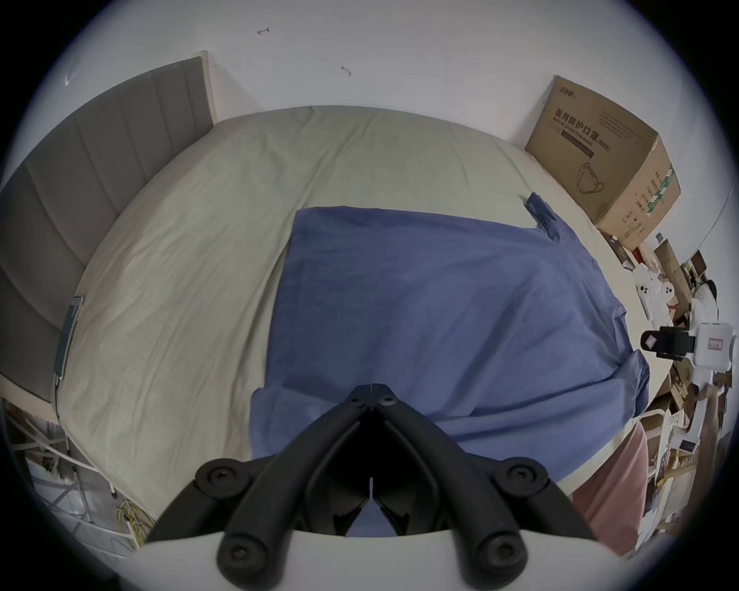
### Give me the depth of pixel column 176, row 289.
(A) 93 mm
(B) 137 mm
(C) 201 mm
C

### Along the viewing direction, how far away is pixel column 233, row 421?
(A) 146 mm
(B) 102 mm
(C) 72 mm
A

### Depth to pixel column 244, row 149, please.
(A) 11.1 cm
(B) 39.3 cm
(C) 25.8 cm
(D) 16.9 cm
B

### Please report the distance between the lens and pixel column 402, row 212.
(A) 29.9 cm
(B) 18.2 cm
A

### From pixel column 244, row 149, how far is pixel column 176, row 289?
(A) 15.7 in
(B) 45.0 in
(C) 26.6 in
A

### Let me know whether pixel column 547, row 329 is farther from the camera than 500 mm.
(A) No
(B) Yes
A

